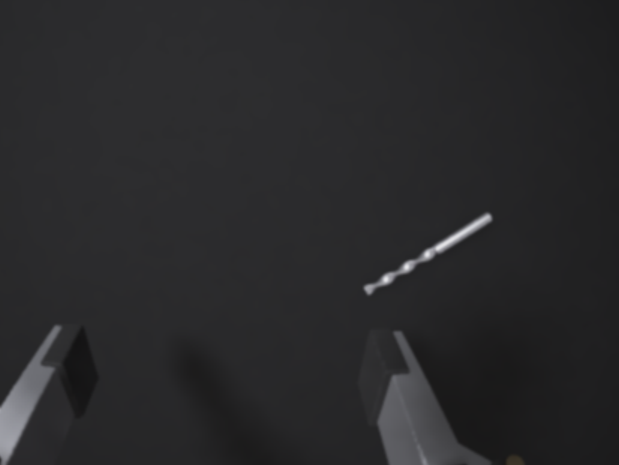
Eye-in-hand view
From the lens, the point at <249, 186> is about 5.8 in away.
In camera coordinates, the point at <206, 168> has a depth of 5.7 in.
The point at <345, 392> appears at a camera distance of 6.8 in.
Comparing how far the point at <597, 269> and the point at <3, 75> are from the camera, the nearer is the point at <3, 75>.
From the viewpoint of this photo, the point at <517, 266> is 6.1 in away.
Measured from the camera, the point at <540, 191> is 5.7 in away.
